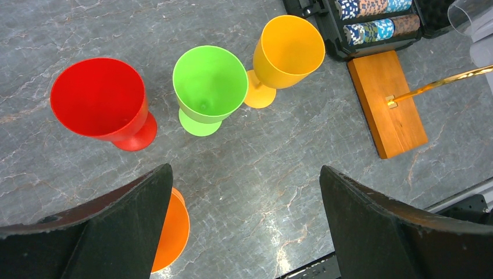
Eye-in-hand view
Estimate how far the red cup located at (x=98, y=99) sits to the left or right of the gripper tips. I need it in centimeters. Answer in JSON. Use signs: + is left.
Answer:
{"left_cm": 18.4}
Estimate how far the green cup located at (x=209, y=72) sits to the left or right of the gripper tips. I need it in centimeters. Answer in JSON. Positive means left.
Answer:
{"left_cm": 5.1}
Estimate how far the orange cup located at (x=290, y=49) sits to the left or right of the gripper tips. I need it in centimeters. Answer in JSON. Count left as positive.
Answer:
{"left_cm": -6.3}
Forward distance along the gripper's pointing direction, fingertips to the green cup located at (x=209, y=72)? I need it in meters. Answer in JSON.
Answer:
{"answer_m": 0.202}
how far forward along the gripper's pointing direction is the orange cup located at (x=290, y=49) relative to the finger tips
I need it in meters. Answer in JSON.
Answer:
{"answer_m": 0.257}
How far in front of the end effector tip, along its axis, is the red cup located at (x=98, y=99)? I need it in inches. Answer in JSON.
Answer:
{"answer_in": 6.1}
